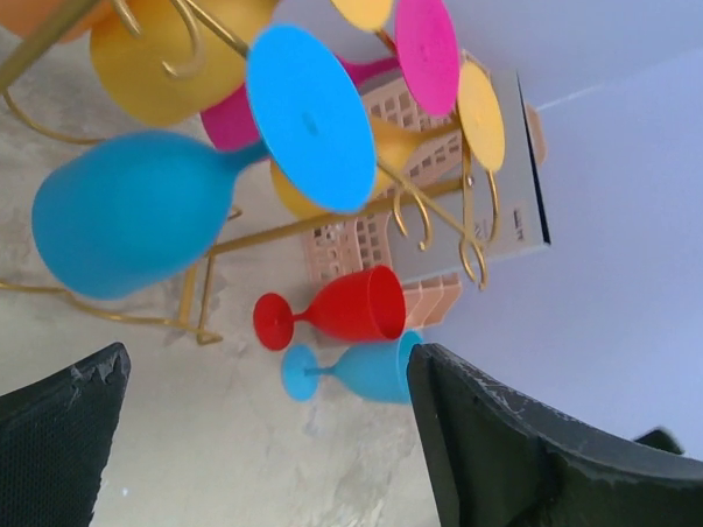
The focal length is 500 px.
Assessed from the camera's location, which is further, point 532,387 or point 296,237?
point 532,387

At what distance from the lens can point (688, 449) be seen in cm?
75.8

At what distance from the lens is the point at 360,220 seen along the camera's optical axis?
2.416 ft

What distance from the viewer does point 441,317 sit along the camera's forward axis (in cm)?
94.9

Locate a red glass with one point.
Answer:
[345, 308]

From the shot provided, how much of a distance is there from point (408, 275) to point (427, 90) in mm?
442

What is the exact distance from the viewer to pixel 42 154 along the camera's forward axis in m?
0.428

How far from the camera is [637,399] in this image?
79.8 centimetres

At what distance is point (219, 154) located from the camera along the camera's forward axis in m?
0.224

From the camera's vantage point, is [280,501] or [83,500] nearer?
[83,500]

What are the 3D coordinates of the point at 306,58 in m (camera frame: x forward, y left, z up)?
(0.197, 0.018, 0.081)

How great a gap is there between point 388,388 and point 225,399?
7.18 inches

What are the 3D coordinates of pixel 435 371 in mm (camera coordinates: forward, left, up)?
(139, -23, -29)

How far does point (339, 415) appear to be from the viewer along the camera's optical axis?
71.6 centimetres

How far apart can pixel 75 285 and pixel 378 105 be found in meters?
0.491

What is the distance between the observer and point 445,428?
13.2 cm

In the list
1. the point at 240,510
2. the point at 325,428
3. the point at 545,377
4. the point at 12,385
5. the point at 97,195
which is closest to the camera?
the point at 97,195

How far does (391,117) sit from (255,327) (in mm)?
315
